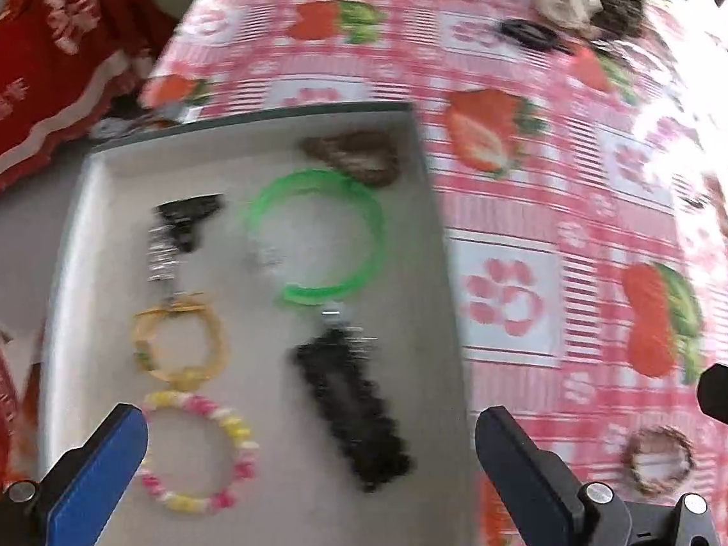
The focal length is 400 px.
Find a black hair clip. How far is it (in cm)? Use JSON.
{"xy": [351, 408], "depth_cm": 18.1}
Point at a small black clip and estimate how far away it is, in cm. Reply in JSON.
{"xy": [185, 222], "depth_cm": 21.7}
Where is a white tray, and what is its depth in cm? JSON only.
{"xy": [102, 254], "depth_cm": 23.4}
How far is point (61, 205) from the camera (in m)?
0.927
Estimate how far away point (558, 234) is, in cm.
20.8
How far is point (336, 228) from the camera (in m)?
0.218
